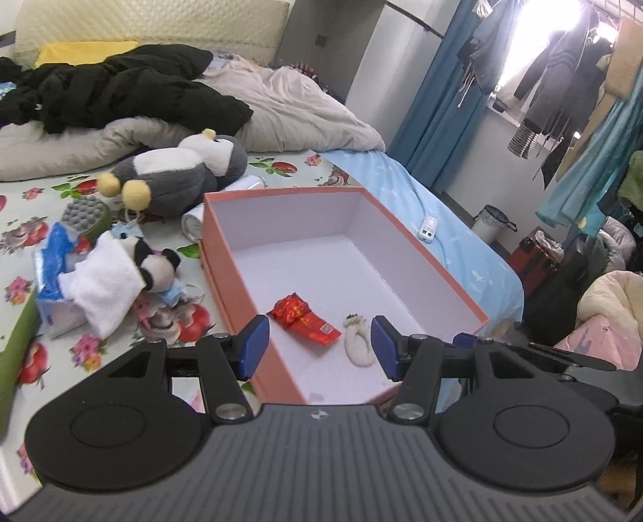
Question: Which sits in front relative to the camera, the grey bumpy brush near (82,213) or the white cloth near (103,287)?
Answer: white cloth

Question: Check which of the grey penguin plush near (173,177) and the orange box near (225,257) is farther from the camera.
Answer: grey penguin plush

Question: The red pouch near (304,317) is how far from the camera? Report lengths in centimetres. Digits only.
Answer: 43.8

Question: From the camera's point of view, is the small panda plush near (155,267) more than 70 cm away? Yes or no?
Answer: No

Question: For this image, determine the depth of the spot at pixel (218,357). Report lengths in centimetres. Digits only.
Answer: 8.5

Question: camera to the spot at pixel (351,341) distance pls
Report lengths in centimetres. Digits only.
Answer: 43.0

